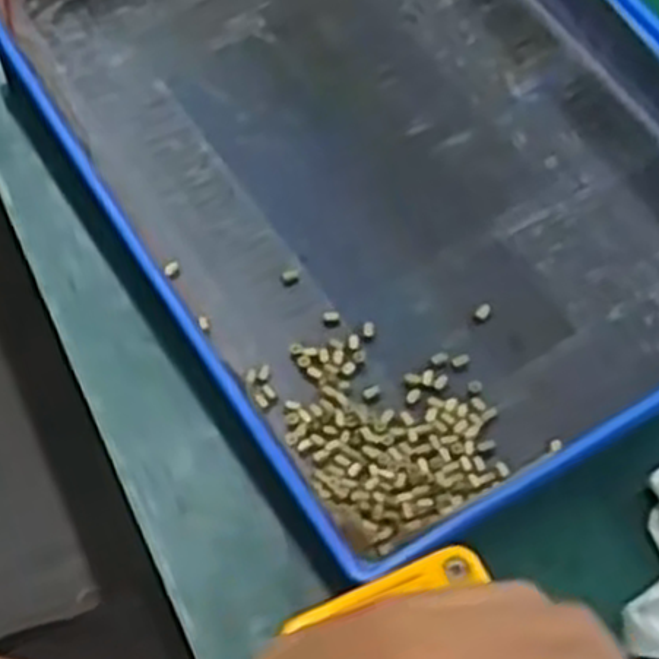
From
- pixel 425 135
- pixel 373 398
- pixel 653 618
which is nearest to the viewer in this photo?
pixel 653 618

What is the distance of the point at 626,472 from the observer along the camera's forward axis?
429mm

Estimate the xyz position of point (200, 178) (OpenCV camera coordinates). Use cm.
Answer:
(-5.4, -6.3, 48.3)

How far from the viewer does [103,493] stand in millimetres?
1244

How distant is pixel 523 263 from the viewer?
1.530 ft

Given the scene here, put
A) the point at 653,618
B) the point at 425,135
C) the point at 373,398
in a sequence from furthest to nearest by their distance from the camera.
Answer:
1. the point at 425,135
2. the point at 373,398
3. the point at 653,618

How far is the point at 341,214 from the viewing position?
0.475m

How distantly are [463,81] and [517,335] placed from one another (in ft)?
0.417

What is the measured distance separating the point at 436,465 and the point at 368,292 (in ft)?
0.250

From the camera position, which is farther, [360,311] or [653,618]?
[360,311]

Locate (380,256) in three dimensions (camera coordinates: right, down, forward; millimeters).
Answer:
(20, -29, 460)

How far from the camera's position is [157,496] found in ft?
1.390

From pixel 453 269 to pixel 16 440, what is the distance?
923 mm

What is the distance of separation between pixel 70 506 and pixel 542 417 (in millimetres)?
904

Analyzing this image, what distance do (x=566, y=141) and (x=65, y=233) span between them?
0.711 ft

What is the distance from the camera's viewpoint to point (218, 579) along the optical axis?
412 millimetres

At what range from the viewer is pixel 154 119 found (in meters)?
0.497

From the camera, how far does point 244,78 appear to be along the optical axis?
1.671ft

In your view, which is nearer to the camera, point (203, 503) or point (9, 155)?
point (203, 503)

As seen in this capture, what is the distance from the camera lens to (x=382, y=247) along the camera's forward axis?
18.23 inches

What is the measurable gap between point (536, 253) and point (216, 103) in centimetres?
15.2

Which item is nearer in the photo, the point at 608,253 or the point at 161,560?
the point at 161,560

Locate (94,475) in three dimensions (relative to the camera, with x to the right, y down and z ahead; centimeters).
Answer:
(-25.8, 16.0, 125.3)
